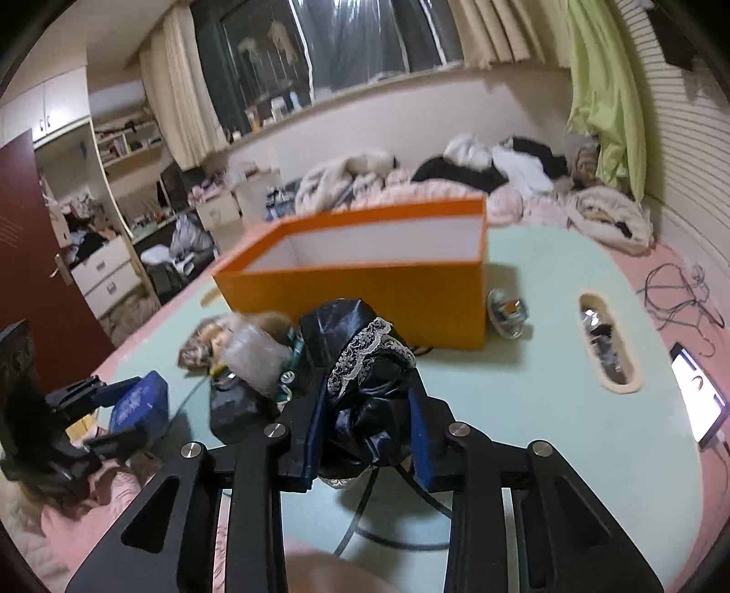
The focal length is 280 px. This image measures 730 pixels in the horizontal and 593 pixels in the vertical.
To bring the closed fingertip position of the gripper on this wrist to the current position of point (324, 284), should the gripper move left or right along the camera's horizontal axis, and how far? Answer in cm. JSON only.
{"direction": "left", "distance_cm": 2.8}

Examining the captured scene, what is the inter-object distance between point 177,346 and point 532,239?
425 millimetres

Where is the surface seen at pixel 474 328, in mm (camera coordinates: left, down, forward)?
(-67, 14, 162)

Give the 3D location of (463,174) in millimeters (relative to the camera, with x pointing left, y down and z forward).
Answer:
(-369, -487, 923)

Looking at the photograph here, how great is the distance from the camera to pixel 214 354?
18.6cm

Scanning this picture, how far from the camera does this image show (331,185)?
1204mm

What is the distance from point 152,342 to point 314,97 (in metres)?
1.524

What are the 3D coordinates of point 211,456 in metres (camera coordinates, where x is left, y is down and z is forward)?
(0.042, 0.042, 0.061)

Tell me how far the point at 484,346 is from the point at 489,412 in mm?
51

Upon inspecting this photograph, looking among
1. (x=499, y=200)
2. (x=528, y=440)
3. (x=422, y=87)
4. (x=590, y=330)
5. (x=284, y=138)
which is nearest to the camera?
(x=528, y=440)

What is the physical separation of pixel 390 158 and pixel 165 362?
1228 millimetres

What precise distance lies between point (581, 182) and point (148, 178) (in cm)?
272.1

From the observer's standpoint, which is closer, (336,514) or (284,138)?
(336,514)

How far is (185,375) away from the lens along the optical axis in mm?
228

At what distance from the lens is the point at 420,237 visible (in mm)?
263

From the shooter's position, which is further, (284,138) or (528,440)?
(284,138)

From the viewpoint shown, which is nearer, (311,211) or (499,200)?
(499,200)

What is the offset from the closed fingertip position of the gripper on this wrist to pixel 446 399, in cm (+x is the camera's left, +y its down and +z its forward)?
(-4.4, 1.6, 1.7)

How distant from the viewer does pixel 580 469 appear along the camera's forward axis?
0.278 feet

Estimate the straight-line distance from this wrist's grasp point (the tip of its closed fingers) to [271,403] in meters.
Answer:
0.067

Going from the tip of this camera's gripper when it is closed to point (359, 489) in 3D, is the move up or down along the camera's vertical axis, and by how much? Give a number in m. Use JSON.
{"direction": "down", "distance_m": 0.053}

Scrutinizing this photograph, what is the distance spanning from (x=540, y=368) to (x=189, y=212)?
1913mm

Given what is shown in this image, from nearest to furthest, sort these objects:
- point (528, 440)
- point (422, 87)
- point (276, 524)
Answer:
1. point (276, 524)
2. point (528, 440)
3. point (422, 87)

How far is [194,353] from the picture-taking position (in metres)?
0.219

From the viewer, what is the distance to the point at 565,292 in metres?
0.185

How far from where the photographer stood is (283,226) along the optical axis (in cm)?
32.1

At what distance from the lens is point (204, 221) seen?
1.453 m
